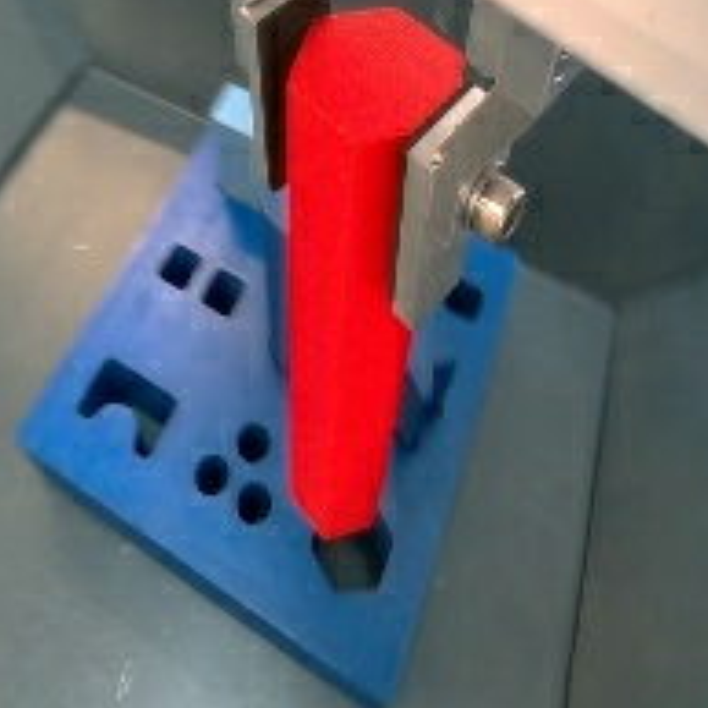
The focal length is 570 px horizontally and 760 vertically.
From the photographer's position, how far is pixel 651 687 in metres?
0.305

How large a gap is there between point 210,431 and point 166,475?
0.098 feet

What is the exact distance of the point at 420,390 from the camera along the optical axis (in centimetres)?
29.0

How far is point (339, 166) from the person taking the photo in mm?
121

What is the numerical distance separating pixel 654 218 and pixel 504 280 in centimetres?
11.2

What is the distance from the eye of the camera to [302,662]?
0.321 m

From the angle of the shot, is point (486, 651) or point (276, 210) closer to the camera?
point (276, 210)

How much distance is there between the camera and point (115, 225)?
431 millimetres

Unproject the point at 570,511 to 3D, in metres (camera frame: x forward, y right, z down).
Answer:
(0.379, 0.140, 0.077)

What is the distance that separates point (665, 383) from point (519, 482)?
0.350 feet

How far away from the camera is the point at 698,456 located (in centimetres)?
34.3

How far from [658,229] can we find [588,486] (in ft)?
0.464

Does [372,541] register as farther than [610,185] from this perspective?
No

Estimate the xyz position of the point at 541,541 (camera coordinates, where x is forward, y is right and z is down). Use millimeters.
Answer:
(370, 118, 89)

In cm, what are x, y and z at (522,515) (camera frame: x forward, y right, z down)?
(37.6, 10.8, 7.8)

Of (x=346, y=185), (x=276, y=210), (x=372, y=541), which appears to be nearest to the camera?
(x=346, y=185)

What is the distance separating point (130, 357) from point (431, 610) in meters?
0.213

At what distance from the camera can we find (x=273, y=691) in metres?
0.323

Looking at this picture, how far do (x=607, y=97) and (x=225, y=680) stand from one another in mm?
352

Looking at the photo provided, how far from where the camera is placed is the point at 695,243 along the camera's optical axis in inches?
15.58

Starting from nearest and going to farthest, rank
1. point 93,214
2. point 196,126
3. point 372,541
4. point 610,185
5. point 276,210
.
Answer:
1. point 276,210
2. point 372,541
3. point 610,185
4. point 93,214
5. point 196,126

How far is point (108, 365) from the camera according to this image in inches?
13.25

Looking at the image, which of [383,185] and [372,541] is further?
[372,541]
